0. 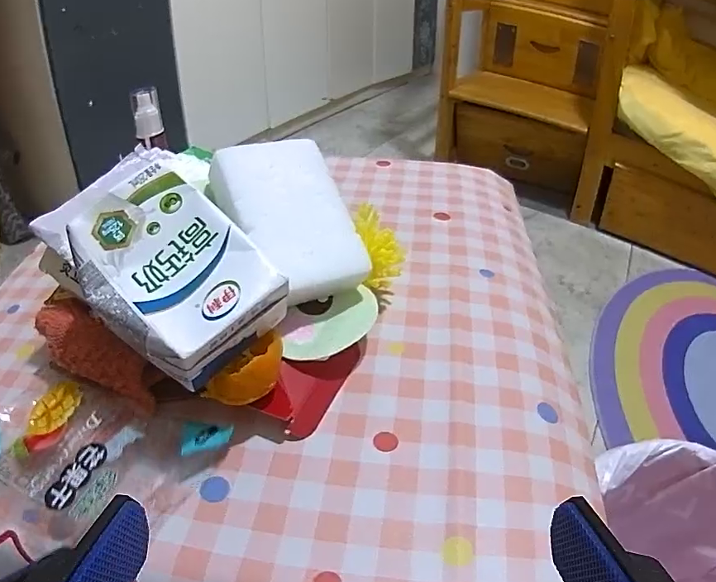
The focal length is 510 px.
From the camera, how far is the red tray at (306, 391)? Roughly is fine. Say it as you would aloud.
two hundred sixty-eight millimetres
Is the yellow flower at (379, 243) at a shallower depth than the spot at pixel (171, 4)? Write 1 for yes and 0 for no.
1
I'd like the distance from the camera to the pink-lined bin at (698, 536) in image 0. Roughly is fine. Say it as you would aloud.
four hundred sixteen millimetres
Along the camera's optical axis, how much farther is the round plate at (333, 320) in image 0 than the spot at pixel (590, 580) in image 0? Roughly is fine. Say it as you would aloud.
two hundred eight millimetres
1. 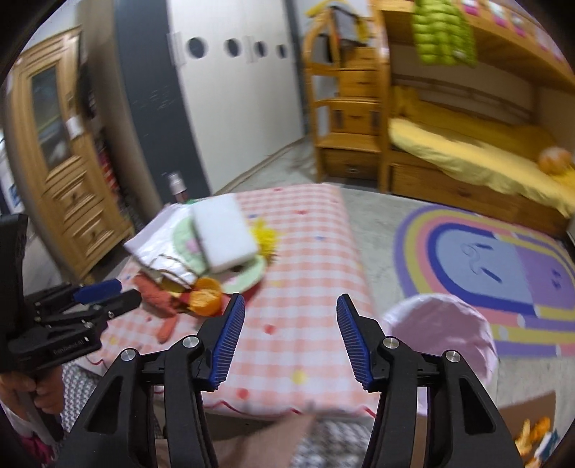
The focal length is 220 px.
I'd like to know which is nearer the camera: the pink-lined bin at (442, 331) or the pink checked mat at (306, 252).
the pink checked mat
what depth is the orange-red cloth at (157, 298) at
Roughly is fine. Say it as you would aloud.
two hundred fifty-two millimetres
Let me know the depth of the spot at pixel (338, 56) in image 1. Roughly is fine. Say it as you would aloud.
one thousand three hundred sixty-five millimetres
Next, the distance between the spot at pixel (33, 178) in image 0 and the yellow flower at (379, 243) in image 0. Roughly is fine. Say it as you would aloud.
one thousand two hundred ninety-seven millimetres
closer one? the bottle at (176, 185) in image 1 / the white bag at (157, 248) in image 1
the white bag
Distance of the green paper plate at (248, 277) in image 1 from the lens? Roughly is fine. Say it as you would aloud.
two hundred seventy-seven millimetres
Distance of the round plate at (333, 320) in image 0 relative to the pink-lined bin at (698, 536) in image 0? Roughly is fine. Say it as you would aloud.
four hundred seventy-two millimetres
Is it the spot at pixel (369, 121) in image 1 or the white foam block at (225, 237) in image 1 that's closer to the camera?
the white foam block at (225, 237) in image 1
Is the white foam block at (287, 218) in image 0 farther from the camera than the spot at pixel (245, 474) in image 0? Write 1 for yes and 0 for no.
1
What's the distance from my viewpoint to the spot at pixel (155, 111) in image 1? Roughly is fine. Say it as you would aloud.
eight hundred sixty-five millimetres
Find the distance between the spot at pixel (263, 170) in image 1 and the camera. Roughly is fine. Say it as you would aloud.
one thousand eight hundred twenty-four millimetres
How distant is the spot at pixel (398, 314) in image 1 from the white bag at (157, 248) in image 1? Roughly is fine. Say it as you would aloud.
four hundred thirty-one millimetres
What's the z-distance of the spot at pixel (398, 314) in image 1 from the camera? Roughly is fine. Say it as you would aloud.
three hundred eighty millimetres
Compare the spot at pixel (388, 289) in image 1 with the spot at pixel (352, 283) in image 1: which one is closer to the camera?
the spot at pixel (352, 283) in image 1
